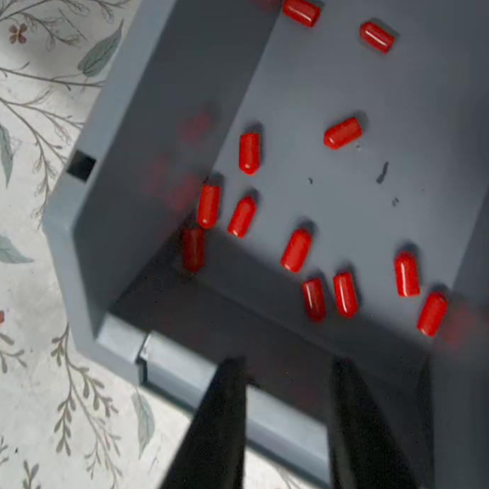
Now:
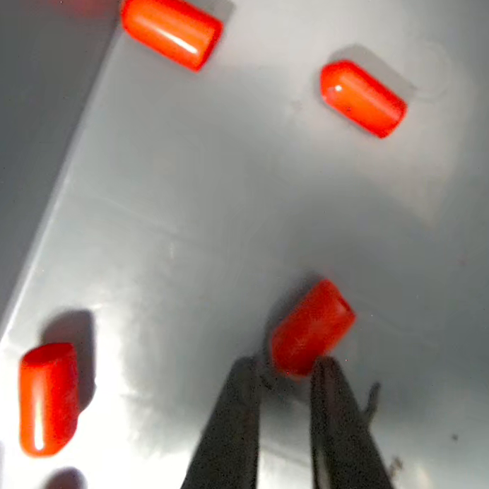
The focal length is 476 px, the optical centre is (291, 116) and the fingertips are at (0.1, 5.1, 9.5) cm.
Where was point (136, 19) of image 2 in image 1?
[287, 7]
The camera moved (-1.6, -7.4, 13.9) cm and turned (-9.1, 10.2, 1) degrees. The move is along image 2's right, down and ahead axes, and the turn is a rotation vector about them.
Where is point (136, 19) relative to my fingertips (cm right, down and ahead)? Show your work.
Match in image 1: (287, 7)
Lens distortion: small, but non-square pixels can throw off triangulation
Depth by eye ~ 9.2 cm
Right of the camera ~ -3.0 cm
Down from the camera ~ -1.7 cm
From the fingertips = (right, down, depth) - fingertips = (-3.0, -1.7, 9.2) - (0.1, 5.1, 9.5) = (-3.1, -6.8, -0.3) cm
Between the fingers? no
